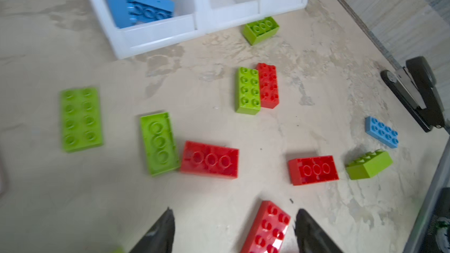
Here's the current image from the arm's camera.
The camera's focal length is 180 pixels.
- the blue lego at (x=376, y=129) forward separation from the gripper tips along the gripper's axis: 21.5 centimeters
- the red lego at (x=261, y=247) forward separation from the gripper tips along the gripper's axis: 4.7 centimeters
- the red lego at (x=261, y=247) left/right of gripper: right
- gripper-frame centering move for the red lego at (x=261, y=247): right: 3.0 centimeters and down: 11.2 centimeters
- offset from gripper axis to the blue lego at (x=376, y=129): right: 26.4 centimeters and down: 8.2 centimeters
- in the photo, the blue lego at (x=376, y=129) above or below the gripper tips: above
